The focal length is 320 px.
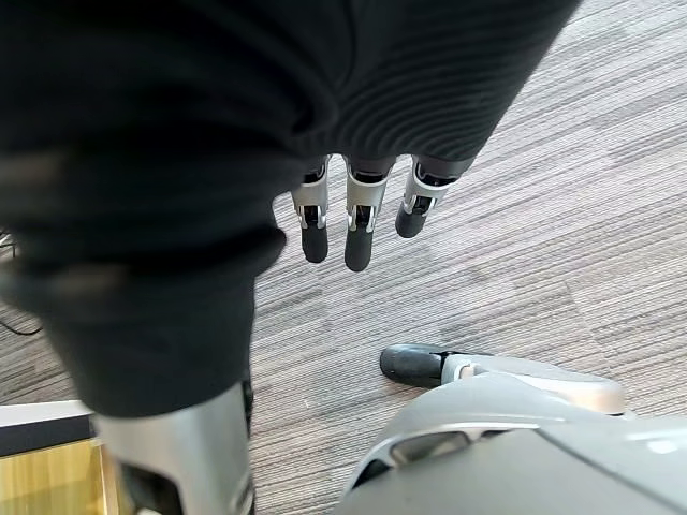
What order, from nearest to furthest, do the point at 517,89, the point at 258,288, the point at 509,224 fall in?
the point at 517,89 → the point at 509,224 → the point at 258,288

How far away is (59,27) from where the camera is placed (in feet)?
0.101

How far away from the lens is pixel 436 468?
0.356 feet

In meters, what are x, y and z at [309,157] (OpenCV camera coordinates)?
(-0.005, -0.023, 0.065)

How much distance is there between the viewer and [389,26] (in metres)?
0.047

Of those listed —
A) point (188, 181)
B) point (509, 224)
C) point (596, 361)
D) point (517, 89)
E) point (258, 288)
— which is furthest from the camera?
point (258, 288)

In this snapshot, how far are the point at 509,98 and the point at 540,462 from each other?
10.0 cm

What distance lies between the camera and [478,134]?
0.081 metres

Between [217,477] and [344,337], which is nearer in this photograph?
[217,477]

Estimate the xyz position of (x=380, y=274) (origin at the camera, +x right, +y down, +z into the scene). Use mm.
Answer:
(81, 9, 575)

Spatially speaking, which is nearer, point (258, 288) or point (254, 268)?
point (254, 268)

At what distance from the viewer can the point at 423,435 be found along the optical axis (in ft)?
0.405

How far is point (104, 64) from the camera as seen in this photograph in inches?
1.33

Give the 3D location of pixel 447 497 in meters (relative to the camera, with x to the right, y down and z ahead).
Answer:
(0.033, 0.067, 0.095)

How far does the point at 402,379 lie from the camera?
51.7 centimetres

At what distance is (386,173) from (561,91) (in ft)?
2.021

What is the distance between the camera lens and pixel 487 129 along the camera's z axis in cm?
8.1

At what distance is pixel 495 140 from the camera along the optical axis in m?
0.564

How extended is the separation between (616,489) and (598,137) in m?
0.620

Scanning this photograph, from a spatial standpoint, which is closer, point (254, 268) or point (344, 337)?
point (254, 268)

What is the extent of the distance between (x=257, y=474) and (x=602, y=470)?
1.966ft

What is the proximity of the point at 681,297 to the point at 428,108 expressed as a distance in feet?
1.961

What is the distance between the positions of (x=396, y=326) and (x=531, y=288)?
8.50 inches
